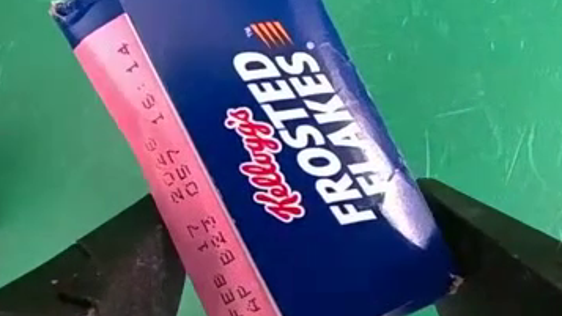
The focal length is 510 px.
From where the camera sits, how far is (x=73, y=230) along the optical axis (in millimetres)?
200

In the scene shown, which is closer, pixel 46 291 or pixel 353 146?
pixel 46 291

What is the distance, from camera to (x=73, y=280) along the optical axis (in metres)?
0.064

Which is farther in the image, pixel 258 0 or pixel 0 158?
pixel 0 158

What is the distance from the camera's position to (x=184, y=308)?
20.4 centimetres

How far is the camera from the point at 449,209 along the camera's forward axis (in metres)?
0.092

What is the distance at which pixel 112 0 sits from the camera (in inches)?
3.11

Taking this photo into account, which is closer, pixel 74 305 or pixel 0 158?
pixel 74 305

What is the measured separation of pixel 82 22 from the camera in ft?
0.263

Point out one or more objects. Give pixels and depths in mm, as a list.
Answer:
- upright blue cereal box (262, 139): 81 mm

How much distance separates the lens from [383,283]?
83 millimetres

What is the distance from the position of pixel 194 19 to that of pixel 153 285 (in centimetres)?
4.2

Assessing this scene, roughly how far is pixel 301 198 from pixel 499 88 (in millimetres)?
155

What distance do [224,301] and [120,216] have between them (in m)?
0.022

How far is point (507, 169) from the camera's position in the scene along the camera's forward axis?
208mm

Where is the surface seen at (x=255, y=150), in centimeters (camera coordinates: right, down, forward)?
(-0.4, -0.1, 8.1)

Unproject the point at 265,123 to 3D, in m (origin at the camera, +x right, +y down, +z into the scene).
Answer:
(-0.003, -0.006, 0.081)
